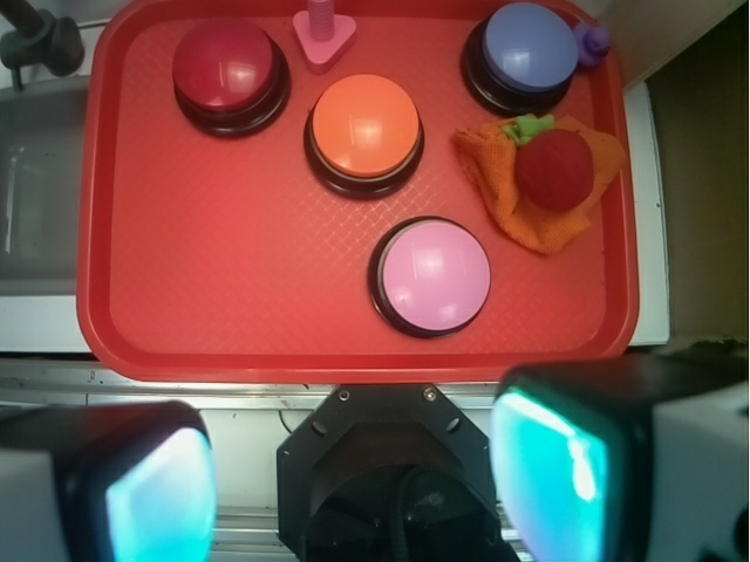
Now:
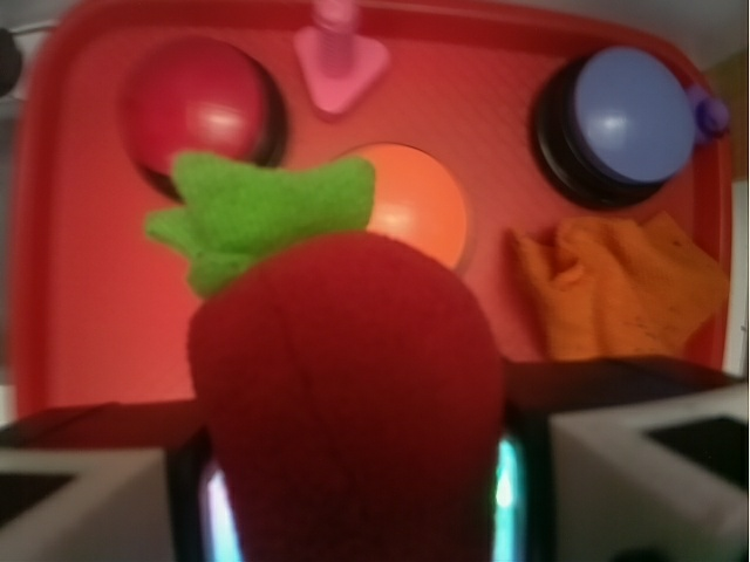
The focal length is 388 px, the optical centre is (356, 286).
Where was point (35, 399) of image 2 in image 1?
[104, 291]
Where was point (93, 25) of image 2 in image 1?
[143, 18]
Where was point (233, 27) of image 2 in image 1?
[246, 16]
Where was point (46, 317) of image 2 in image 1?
[112, 229]
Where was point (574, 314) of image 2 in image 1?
[503, 178]
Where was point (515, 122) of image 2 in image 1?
[451, 65]
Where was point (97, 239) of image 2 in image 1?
[152, 169]
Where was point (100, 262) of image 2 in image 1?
[154, 186]
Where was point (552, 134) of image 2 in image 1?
[476, 66]
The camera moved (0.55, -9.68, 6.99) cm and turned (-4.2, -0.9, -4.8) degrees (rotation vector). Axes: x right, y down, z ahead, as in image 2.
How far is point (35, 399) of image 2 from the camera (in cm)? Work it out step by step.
Same point in image 1: (104, 291)
Lens distortion: too large to triangulate
Estimated depth ≈ 20.7 cm
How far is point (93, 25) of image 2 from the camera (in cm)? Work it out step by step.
Same point in image 1: (143, 18)
Lens distortion: too large to triangulate
Estimated depth ≈ 20.2 cm
